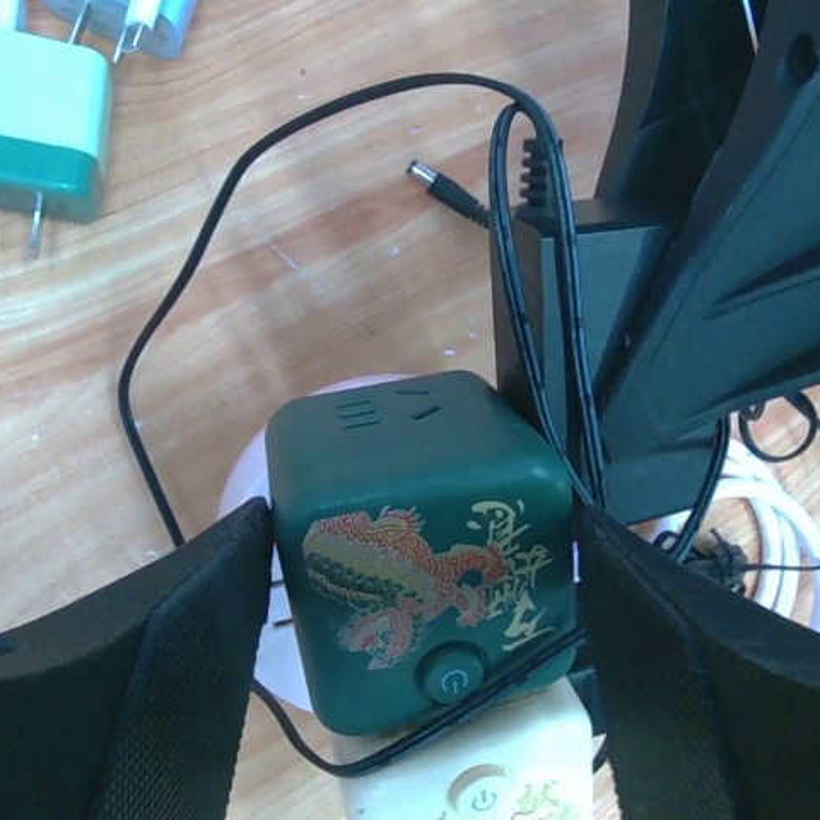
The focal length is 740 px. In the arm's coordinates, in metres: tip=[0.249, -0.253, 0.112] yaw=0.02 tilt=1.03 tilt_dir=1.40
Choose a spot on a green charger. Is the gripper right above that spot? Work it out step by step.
Green charger: at (24, 98)
Where the gripper would land: (424, 509)
Offset right in the image ≈ -0.097 m
Offset up in the image ≈ 0.110 m
Image right, in the arm's axes = (cos(yaw), sin(yaw)) = (cos(0.02), sin(0.02)) = (1.000, 0.020)
Image up, in the arm's axes = (-sin(yaw), cos(yaw)) = (-0.020, 1.000)
Move = offset right * image right + offset up * image up = -0.097 * (1.000, 0.020) + 0.110 * (-0.020, 1.000) = (-0.099, 0.108) m
Goal = tip + move = (0.249, -0.253) + (-0.099, 0.108) = (0.150, -0.145) m
Distance to move = sqrt((-0.099)^2 + 0.108^2) = 0.147 m
Lined up (within 0.02 m)? 0.147 >= 0.02, so no
